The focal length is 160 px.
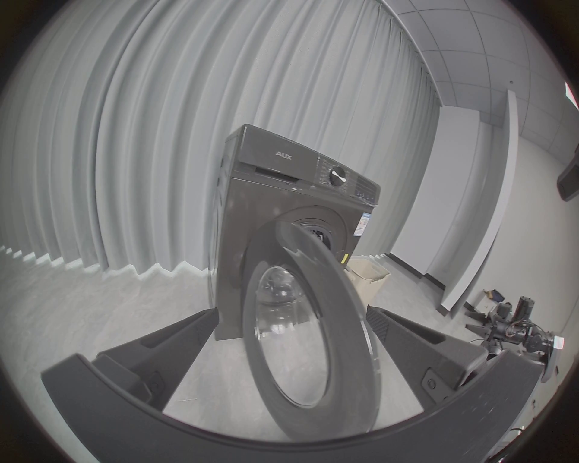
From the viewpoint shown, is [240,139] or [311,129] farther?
[311,129]

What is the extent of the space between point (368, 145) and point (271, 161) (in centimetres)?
122.0

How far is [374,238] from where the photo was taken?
1.91 meters

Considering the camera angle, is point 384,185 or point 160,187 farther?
point 384,185

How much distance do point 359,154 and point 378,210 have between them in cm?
79.0

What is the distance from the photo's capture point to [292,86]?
69.7cm

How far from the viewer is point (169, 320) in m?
0.58

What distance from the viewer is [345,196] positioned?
0.51 meters

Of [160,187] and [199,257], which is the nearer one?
[160,187]

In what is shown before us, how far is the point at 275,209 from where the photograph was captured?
42.2 centimetres

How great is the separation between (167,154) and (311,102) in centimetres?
84.9

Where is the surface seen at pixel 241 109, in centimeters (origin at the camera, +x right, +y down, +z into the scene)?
(-23.5, -61.8, 65.6)

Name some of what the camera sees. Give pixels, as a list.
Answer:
- door [337,337]

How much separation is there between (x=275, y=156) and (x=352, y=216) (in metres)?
0.39

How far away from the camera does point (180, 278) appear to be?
850 mm

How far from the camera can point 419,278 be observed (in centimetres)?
202.8

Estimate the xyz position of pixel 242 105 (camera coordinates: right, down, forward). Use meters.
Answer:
(-0.234, -0.640, 0.647)

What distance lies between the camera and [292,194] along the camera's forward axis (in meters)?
0.42
